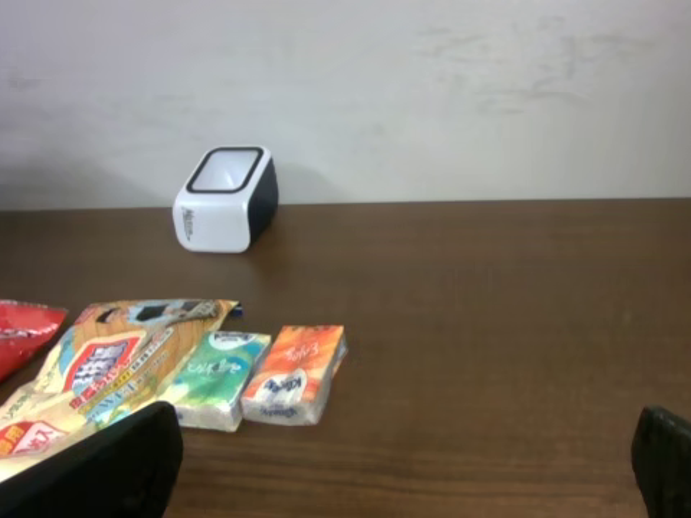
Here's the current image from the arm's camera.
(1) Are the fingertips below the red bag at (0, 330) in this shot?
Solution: yes
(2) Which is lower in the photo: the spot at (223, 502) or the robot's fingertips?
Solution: the spot at (223, 502)
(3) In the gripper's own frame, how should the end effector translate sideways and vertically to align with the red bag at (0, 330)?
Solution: left: 12.8 inches; down: 5.3 inches
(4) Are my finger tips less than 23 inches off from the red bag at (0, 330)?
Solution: yes
